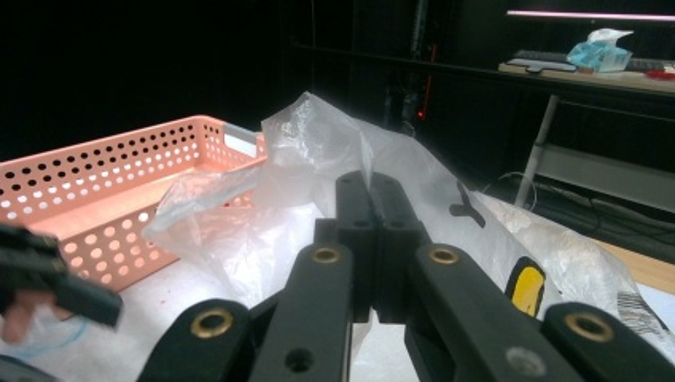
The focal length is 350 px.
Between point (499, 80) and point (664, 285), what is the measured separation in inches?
28.99

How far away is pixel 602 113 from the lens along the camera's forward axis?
4.492 ft

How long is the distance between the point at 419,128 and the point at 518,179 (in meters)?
0.630

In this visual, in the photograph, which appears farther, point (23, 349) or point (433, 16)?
point (433, 16)

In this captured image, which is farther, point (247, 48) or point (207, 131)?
point (247, 48)

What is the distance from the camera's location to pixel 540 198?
1831mm

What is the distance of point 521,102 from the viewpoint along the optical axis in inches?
62.79

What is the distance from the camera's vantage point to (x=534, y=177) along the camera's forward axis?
164.0 cm

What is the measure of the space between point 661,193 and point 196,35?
1836 mm

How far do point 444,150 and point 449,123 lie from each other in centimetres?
16.0

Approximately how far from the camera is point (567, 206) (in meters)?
1.771

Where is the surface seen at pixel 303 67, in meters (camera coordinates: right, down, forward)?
(-0.142, -0.520, 1.461)

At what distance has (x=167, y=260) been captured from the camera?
359mm

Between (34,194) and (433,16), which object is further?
(433,16)

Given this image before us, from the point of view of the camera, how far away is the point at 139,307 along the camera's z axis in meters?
0.313

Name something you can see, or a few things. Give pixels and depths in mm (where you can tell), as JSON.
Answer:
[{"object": "pink perforated basket", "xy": [102, 174], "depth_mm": 462}, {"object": "bag", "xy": [303, 174]}]

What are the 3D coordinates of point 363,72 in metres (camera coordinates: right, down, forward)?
(0.127, -0.557, 1.629)

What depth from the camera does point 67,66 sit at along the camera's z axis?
0.935 metres
